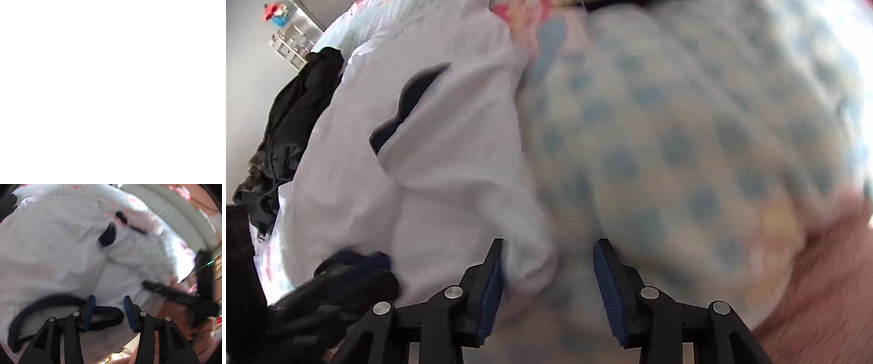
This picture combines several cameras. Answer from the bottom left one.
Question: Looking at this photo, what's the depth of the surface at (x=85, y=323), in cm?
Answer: 6.8

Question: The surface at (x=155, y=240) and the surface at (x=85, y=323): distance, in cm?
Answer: 37.4

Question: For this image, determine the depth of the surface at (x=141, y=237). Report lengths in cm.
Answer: 27.0

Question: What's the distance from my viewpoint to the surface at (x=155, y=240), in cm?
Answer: 29.9

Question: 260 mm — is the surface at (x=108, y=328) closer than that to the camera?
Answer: Yes.

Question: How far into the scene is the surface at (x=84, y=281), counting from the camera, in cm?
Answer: 12.6

